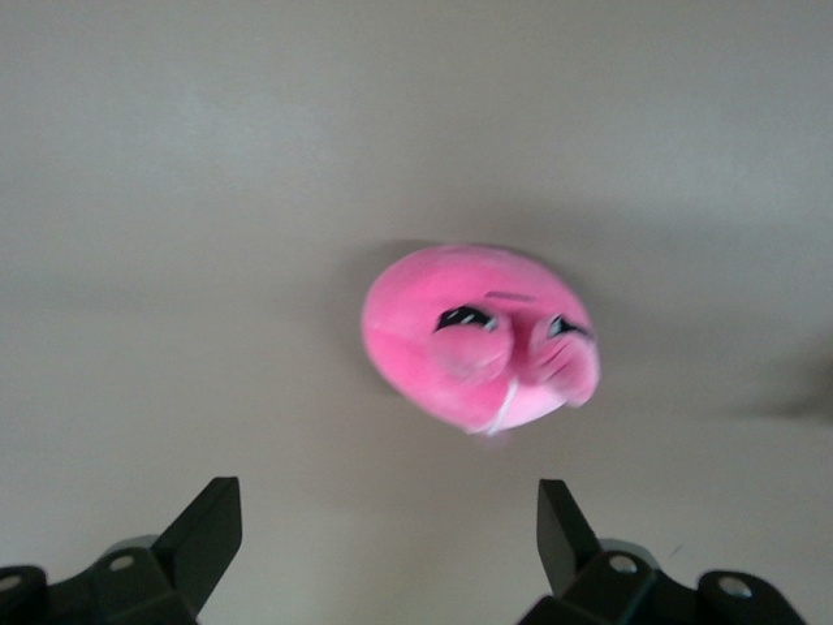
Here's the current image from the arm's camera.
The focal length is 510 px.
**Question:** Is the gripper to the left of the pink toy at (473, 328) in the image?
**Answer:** Yes.

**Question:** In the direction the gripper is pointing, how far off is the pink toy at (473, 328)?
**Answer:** Around 14.6 centimeters to go.

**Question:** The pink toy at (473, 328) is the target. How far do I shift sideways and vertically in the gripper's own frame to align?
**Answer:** It's 4.2 centimeters to the right and 4.3 centimeters up in the gripper's frame.

